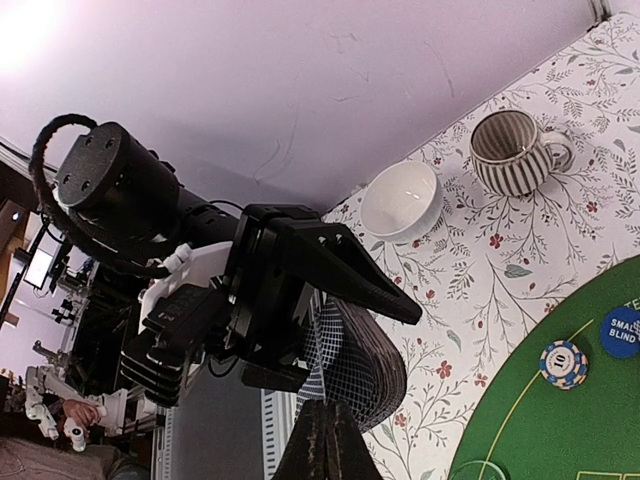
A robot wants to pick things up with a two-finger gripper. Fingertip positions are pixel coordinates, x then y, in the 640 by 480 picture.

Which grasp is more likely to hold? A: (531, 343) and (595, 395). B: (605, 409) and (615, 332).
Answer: A

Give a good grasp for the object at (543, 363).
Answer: [[535, 382], [595, 350]]

